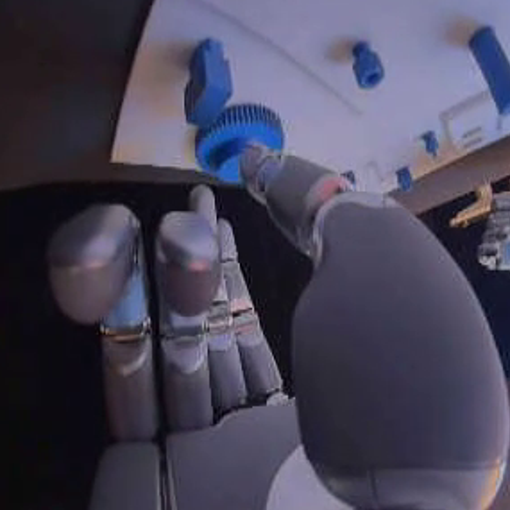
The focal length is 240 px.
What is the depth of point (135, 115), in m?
0.104
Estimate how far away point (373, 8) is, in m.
0.071
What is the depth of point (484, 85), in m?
0.134
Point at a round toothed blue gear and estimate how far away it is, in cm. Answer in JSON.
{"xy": [219, 147], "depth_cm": 13.5}
